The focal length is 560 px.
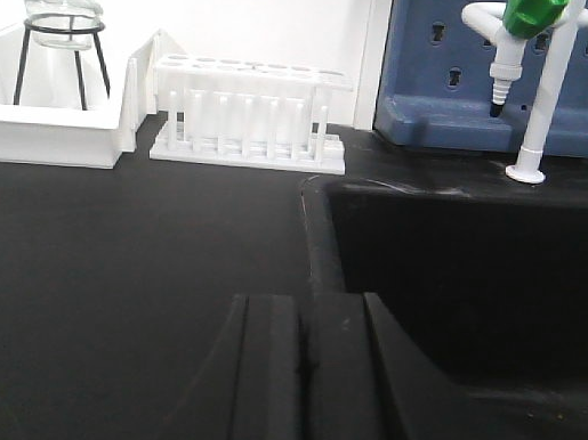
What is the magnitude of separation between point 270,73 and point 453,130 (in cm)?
24.1

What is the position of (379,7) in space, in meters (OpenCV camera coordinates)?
(0.112, -0.278, 0.728)

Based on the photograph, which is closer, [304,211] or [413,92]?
[304,211]

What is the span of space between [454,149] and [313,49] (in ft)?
0.77

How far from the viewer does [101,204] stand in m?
0.53

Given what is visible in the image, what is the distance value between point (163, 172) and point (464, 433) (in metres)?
0.56

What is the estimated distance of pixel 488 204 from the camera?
62.2cm

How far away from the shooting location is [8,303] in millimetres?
393

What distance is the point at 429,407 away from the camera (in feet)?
0.27

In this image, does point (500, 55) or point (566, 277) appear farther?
point (566, 277)

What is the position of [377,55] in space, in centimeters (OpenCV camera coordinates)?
(11.3, -22.4, 75.7)

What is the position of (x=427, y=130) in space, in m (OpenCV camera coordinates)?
(0.167, -0.112, 0.701)

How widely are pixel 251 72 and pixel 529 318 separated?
1.505 ft

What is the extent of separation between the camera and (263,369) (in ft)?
0.30

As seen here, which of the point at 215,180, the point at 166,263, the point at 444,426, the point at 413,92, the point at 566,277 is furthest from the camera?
the point at 413,92

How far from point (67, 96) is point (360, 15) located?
0.39m

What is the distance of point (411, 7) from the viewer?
0.71 metres

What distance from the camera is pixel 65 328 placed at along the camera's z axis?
0.38 meters

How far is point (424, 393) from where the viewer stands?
8.5 centimetres

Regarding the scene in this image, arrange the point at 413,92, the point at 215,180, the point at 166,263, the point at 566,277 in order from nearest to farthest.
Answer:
1. the point at 166,263
2. the point at 215,180
3. the point at 566,277
4. the point at 413,92

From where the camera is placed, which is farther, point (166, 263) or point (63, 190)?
point (63, 190)

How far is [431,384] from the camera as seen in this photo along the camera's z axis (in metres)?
0.09
